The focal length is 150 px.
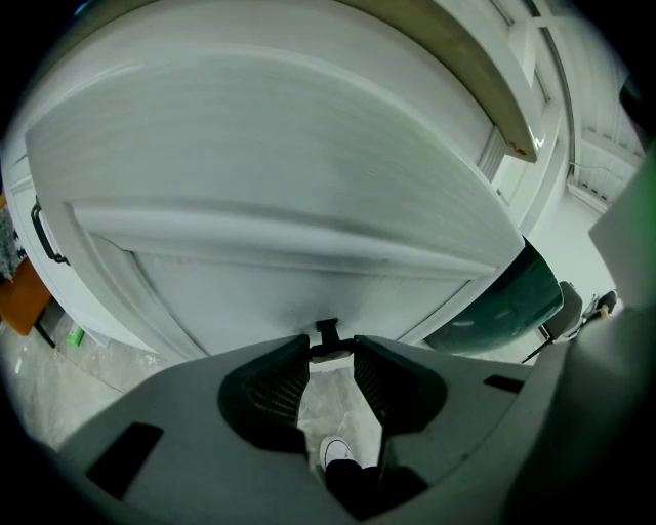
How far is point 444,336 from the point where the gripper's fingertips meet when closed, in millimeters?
863

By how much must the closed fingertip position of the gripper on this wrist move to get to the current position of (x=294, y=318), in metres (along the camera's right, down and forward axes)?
(-0.031, -0.015, -0.013)

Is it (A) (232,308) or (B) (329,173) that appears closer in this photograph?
(B) (329,173)

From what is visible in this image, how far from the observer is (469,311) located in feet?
1.641

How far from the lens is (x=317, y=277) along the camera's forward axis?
3.05 inches

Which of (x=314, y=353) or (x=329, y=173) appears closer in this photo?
(x=329, y=173)

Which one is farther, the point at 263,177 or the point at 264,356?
the point at 264,356

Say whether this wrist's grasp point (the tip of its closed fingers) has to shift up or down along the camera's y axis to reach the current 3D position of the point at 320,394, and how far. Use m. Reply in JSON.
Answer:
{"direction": "down", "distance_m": 0.396}

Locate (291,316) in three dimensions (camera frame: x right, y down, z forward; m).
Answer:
(-0.025, 0.037, 0.096)

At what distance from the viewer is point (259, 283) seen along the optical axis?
0.073m

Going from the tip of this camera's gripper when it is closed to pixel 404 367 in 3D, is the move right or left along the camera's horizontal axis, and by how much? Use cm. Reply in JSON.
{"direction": "right", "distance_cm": 2.3}

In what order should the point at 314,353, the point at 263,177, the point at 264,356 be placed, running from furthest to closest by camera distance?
the point at 314,353 → the point at 264,356 → the point at 263,177

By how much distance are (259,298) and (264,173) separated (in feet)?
0.214

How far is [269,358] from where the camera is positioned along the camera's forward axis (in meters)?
0.063

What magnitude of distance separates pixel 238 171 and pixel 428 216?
79 mm

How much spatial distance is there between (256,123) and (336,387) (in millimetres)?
647

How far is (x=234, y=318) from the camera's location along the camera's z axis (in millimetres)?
90

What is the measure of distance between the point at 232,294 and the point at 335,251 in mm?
61

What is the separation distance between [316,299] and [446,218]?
8.5 centimetres

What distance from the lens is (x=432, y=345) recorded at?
0.713 metres

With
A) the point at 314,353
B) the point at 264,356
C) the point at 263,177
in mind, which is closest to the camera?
the point at 263,177

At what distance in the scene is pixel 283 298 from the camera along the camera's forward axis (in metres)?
0.084

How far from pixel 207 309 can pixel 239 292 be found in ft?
0.105

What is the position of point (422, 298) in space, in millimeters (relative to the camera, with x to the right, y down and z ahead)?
(74, 31, 111)

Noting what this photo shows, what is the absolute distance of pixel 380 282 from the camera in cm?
9.1

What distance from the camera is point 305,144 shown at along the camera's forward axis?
3.8cm

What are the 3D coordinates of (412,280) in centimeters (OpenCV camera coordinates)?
(5.5, 1.3, 9.6)
